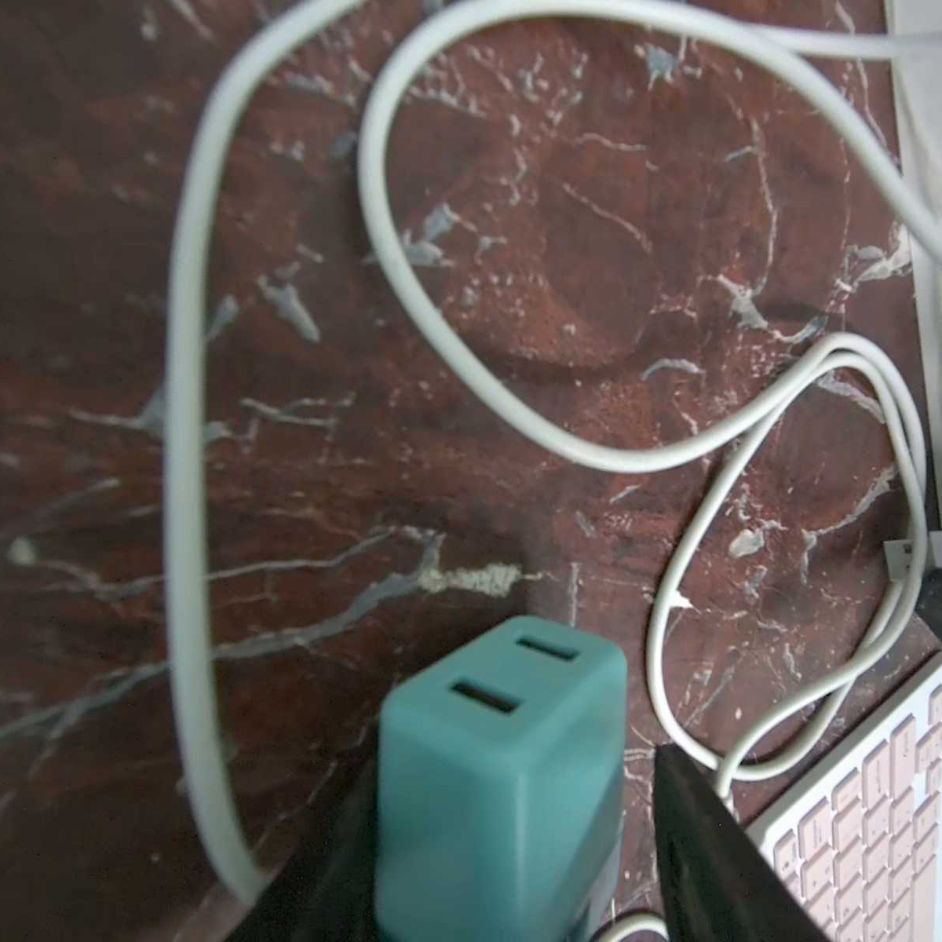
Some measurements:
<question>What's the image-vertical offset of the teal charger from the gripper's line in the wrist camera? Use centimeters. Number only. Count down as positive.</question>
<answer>-2.5</answer>
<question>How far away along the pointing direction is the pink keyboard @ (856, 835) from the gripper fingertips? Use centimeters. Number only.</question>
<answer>4.9</answer>
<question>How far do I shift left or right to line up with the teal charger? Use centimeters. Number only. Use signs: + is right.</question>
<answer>-0.3</answer>
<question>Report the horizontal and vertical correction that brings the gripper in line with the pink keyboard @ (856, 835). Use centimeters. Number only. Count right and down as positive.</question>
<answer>[11.8, 10.3]</answer>
